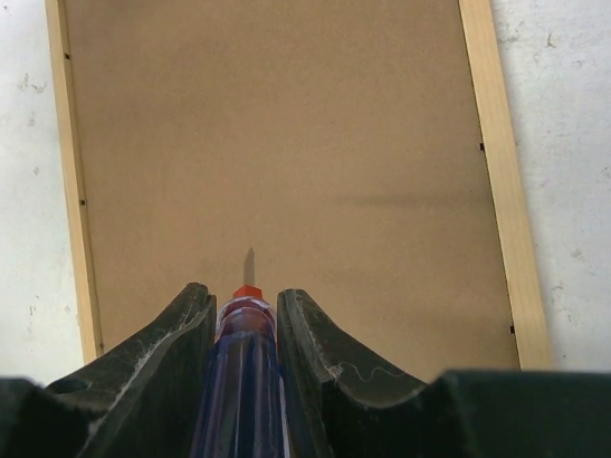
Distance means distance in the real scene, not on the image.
- What's the length of the vector from pixel 597,198 to pixel 316,61? Use a full sentence.
- A string stretched from pixel 597,198 to pixel 316,61 would measure 18.3 cm.
- camera to pixel 582,74 distance pls
Use a full sentence.
- Looking through the camera, pixel 582,74 is about 27.5 cm away.
- Let me know the depth of pixel 316,61. Use a full sentence.
- The z-distance from the camera to pixel 316,61 is 32.6 cm.
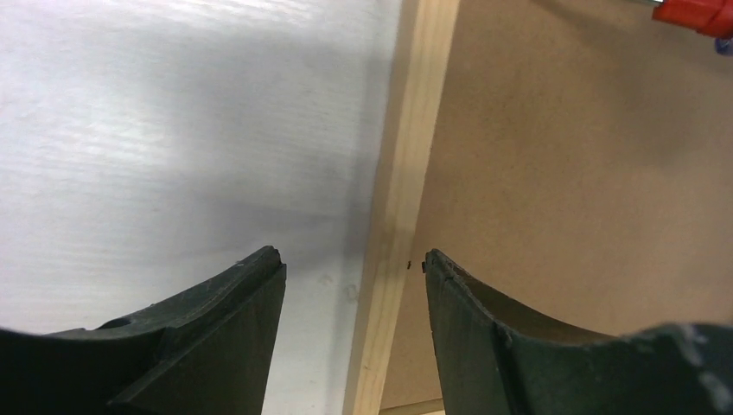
- What's the length of the vector from pixel 386,290 to pixel 308,342? Use a full sentence.
- A string stretched from pixel 386,290 to pixel 308,342 would measure 5.0 cm.
- camera to pixel 520,133 distance pls
Use a full sentence.
- Looking through the camera, pixel 520,133 is about 17.7 cm away.
- Let me know the depth of pixel 729,300. Use a full sentence.
- The z-distance from the camera to pixel 729,300 is 30.1 cm.
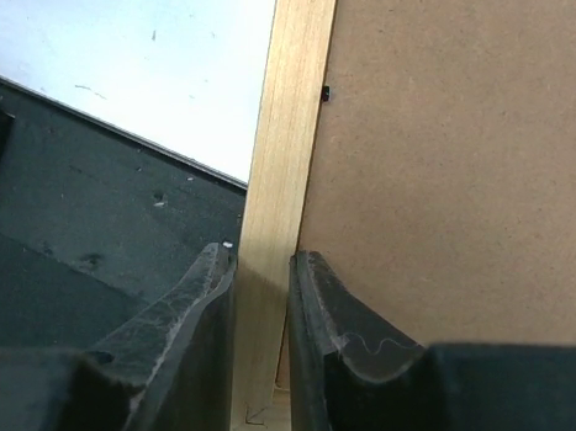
- What's the length of the vector from pixel 21,235 to pixel 79,424? Use a full sentence.
- A string stretched from pixel 21,235 to pixel 79,424 would measure 23.1 cm.
- camera to pixel 218,155 distance pls
Use a full sentence.
- Looking through the camera, pixel 218,155 is about 22.2 cm away.
- Let me know the depth of pixel 167,120. Use a full sentence.
- The z-distance from the camera to pixel 167,120 is 22.3 cm.
